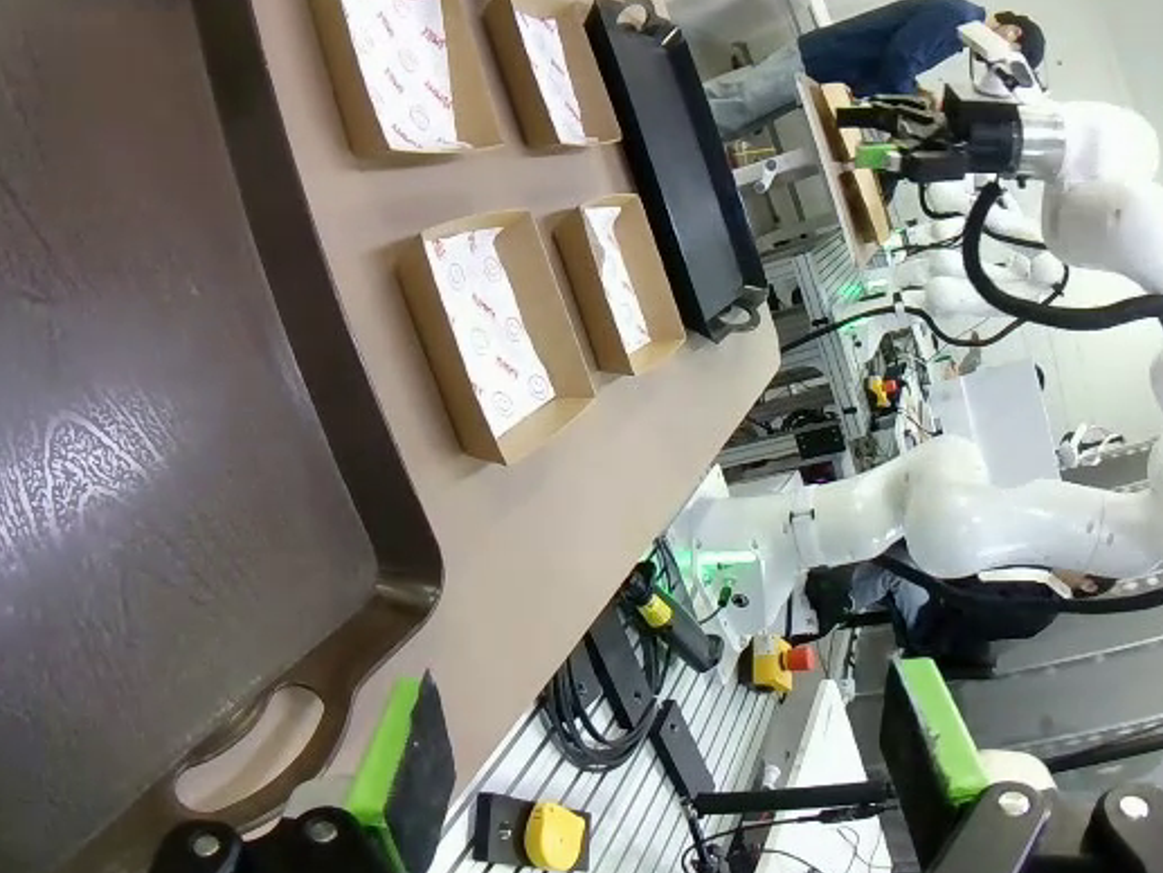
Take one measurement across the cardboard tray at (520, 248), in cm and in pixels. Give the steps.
Actual span: about 15.5 cm
Edge pixels: (456, 221), (539, 444)
Span in the image = sqrt((539 - 456)^2 + (444 - 221)^2) = 238 px
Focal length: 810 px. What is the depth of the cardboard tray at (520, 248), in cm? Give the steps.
Distance = focal length * actual span / span in the image = 810 * 15.5 / 238 = 52.8 cm
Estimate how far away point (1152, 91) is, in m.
3.663
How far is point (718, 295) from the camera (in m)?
0.945
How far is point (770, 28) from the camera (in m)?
4.109
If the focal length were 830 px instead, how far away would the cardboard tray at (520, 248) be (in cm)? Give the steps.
Distance = focal length * actual span / span in the image = 830 * 15.5 / 238 = 54.1 cm
